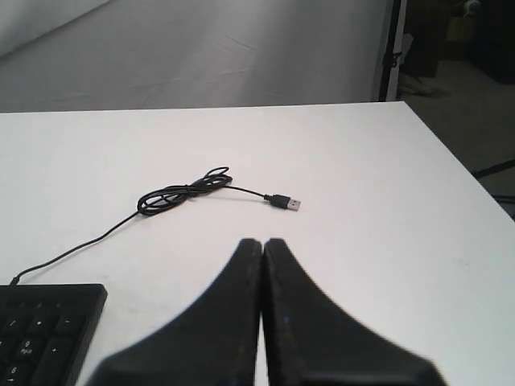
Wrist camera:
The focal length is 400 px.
In the tool frame, the keyboard seen at x=49, y=322 is offset from the fingertips by 148 mm to the left, 122 mm down and 132 mm forward.
